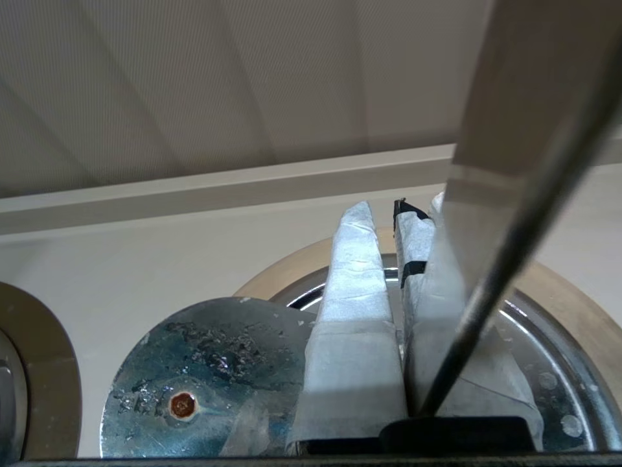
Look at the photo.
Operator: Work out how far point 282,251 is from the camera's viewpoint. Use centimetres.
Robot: 30.1
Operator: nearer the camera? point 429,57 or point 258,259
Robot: point 429,57
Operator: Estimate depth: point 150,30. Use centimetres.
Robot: 23.6
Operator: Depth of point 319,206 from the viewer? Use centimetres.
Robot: 31.7
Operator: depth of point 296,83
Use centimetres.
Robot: 26.4
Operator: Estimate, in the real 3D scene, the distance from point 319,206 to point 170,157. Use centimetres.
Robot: 11.5
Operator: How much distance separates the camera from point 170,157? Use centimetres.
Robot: 31.9
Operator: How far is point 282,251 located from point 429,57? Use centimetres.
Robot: 16.0
